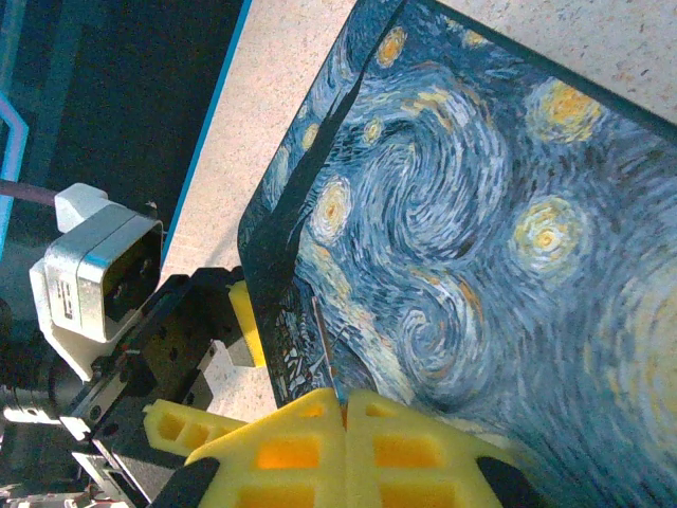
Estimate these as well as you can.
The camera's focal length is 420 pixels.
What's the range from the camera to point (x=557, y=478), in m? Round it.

~0.07 m

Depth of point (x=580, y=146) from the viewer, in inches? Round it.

~3 in

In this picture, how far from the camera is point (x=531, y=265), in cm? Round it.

~8 cm

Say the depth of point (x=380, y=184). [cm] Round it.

~12 cm

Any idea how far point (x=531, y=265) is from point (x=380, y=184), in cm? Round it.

~5 cm

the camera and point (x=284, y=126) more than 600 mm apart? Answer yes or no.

no

